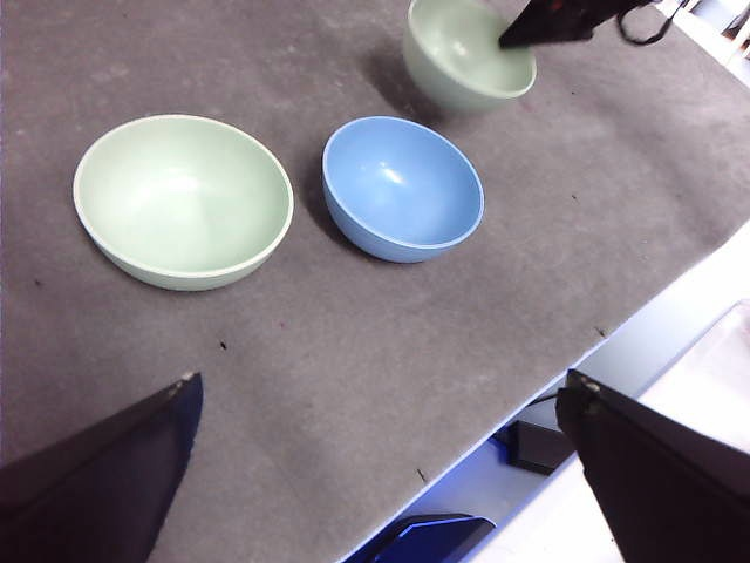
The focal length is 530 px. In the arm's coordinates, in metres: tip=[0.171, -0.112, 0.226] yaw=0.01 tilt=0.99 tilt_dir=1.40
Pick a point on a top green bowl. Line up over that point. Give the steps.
Top green bowl: at (181, 196)
Going straight down, the gripper lands at: (281, 543)
Offset right in the image ≈ -0.103 m
Offset up in the image ≈ 0.235 m
Image right, in the arm's axes = (cos(yaw), sin(yaw)) = (cos(0.01), sin(0.01)) = (1.000, 0.010)
Image up, in the arm's axes = (-sin(yaw), cos(yaw)) = (-0.010, 1.000)
Move = offset right * image right + offset up * image up = -0.103 * (1.000, 0.010) + 0.235 * (-0.010, 1.000) = (-0.105, 0.234) m
Goal = tip + move = (0.171, -0.112) + (-0.105, 0.234) = (0.066, 0.122) m
Distance to move = sqrt((-0.105)^2 + 0.234^2) = 0.256 m
Lined up before the move (within 0.02 m)? 0.256 >= 0.02, so no
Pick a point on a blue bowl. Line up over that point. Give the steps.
Blue bowl: at (404, 198)
Going straight down, the gripper lands at: (281, 543)
Offset right in the image ≈ 0.080 m
Offset up in the image ≈ 0.283 m
Image right, in the arm's axes = (cos(yaw), sin(yaw)) = (cos(0.01), sin(0.01)) = (1.000, 0.010)
Image up, in the arm's axes = (-sin(yaw), cos(yaw)) = (-0.010, 1.000)
Move = offset right * image right + offset up * image up = 0.080 * (1.000, 0.010) + 0.283 * (-0.010, 1.000) = (0.077, 0.284) m
Goal = tip + move = (0.171, -0.112) + (0.077, 0.284) = (0.248, 0.172) m
Distance to move = sqrt(0.077^2 + 0.284^2) = 0.294 m
Lined up before the move (within 0.02 m)? 0.294 >= 0.02, so no
